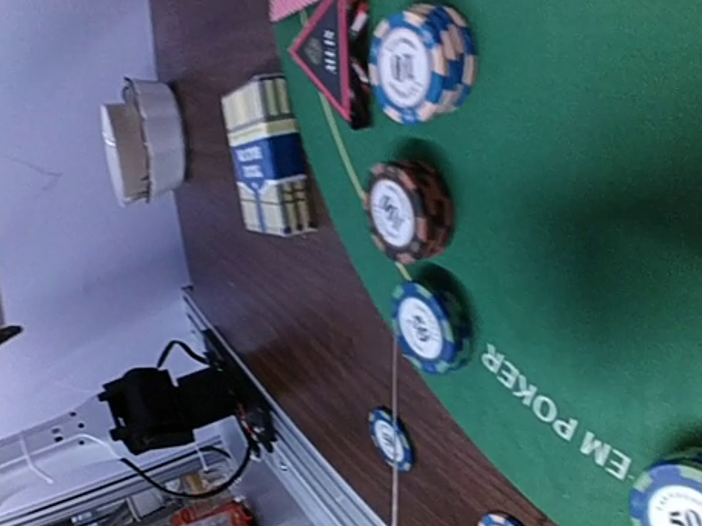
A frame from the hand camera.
So how far away from us is the spot at (490, 472) in this picture? 21.3 cm.
So how far away from us is the spot at (610, 213) in this picture? 13.0 cm.
So how far away from us is the spot at (417, 336) in this picture? 21.3 cm.
So how far away from us is the spot at (70, 122) in this picture? 59.5 cm.
So how far away from us is the spot at (371, 143) in this picture? 22.4 cm.
So how far away from us is the spot at (205, 486) in this picture? 84.2 cm.
The spot at (490, 472) is how far from the spot at (70, 122)? 63.5 cm.
